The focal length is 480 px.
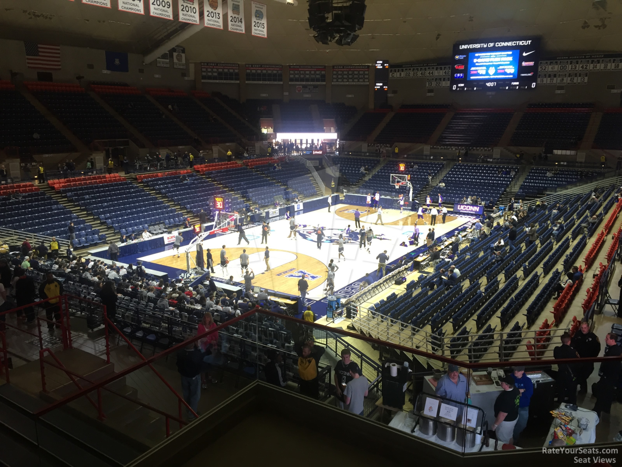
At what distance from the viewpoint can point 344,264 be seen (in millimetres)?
21703

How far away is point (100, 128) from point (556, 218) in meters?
28.6

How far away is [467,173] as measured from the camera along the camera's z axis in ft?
123

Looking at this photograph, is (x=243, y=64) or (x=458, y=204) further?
(x=243, y=64)

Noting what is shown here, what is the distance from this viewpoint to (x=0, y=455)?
176 inches

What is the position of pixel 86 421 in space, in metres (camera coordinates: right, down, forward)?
(-2.15, 1.80, 4.60)

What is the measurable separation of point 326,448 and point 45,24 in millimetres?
34032

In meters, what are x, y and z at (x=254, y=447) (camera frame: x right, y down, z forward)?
(-0.51, 1.93, 4.33)

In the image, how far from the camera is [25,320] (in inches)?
335

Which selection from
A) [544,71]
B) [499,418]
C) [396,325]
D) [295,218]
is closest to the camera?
[499,418]

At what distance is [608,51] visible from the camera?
3469 centimetres

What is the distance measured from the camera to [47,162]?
28.9m

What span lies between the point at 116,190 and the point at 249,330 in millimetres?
24619

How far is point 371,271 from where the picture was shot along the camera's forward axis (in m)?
20.5

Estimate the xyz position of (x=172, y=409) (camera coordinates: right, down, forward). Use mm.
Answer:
(-1488, 1893, 5164)

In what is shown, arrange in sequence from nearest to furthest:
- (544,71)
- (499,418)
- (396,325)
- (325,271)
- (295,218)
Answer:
(499,418)
(396,325)
(325,271)
(295,218)
(544,71)

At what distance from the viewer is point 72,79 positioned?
115 ft

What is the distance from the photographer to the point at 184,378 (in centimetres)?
533

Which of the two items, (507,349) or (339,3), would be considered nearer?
(507,349)

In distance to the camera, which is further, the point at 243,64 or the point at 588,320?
the point at 243,64

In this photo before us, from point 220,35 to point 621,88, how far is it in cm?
3122

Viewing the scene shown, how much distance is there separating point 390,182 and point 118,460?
115ft

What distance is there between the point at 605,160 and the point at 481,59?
37.9ft
